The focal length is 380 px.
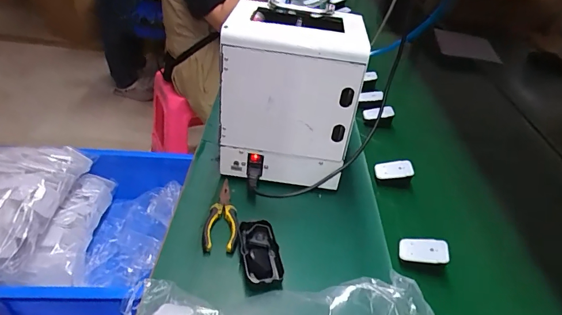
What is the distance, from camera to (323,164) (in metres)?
0.65

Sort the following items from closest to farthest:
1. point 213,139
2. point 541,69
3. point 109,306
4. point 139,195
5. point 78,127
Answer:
point 109,306 → point 213,139 → point 139,195 → point 541,69 → point 78,127

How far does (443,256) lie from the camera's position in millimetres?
560

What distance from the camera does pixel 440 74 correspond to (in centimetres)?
145.5

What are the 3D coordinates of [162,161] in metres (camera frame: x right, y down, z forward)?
(-0.287, 0.010, 0.934)

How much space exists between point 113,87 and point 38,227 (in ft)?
6.25

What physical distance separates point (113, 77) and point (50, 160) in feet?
5.96

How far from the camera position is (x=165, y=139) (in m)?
1.64

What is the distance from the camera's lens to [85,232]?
0.79 meters

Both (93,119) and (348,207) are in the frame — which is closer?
(348,207)

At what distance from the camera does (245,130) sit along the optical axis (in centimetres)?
63.2

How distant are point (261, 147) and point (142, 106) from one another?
1.95 meters

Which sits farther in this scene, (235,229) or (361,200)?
(361,200)

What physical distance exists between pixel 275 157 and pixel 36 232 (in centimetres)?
45.7

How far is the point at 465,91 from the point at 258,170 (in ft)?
3.55

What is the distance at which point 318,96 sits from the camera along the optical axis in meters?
0.57

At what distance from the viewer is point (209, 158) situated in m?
0.76

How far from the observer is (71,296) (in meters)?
0.62

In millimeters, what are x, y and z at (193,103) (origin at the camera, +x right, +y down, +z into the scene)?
(-316, -196, 1383)

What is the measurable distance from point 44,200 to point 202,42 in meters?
0.75

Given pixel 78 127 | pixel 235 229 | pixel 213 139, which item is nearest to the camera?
pixel 235 229

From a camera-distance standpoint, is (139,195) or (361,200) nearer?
(361,200)

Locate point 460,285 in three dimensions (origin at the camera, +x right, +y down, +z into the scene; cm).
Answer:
(56.5, 40.3, 120.8)
